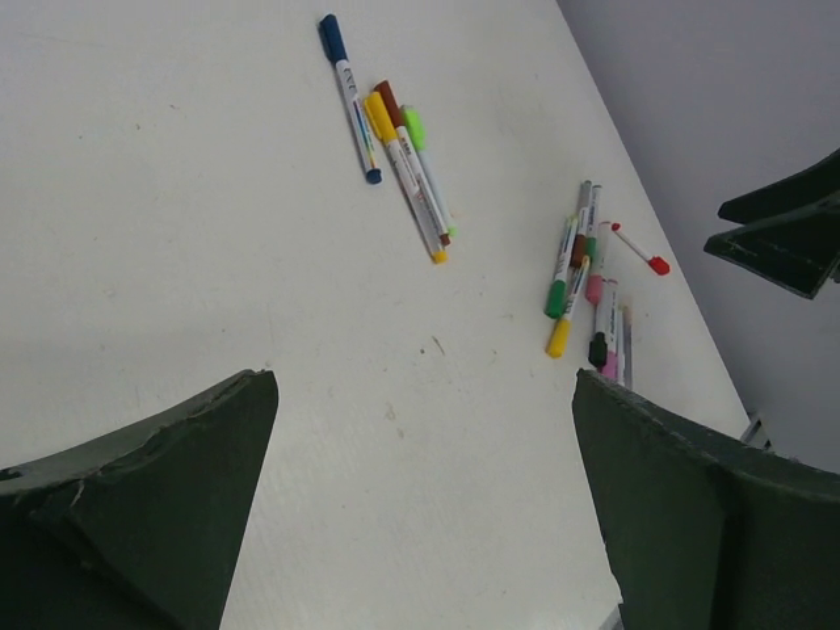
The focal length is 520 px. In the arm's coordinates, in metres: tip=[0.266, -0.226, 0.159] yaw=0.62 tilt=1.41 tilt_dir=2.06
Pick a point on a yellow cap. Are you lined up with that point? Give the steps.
Yellow cap: pixel (374, 105)
Going straight down, the gripper lands at: (237, 464)
Error right in the picture ≈ 0.051 m
Error up in the picture ≈ 0.272 m
Picture right, in the arm's axes = (cos(yaw), sin(yaw)) = (cos(0.62), sin(0.62)) = (0.814, 0.581)
Picture up, in the arm's axes = (-sin(yaw), cos(yaw)) = (-0.581, 0.814)
Move = error right · picture right + error up · picture up = 0.051 · (0.814, 0.581) + 0.272 · (-0.581, 0.814) = (-0.117, 0.251) m
Target = tip + move = (0.266, -0.226) + (-0.117, 0.251) = (0.149, 0.025) m
Length of the move = √((-0.117)² + 0.251²) = 0.277 m
Lined up (within 0.02 m)? 0.277 ≥ 0.02, so no
